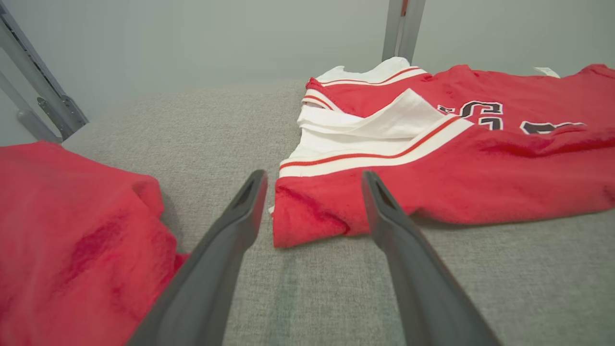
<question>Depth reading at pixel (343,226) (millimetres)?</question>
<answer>It's about 146 mm away.</answer>
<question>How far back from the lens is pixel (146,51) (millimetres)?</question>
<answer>Depth: 623 mm.</answer>
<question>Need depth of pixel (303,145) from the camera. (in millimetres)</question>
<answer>Its depth is about 203 mm.</answer>
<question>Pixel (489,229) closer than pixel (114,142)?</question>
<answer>yes</answer>
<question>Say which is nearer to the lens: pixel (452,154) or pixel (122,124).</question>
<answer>Pixel (452,154) is closer to the camera.</answer>
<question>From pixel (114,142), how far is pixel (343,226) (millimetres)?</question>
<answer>I'd say 272 mm.</answer>
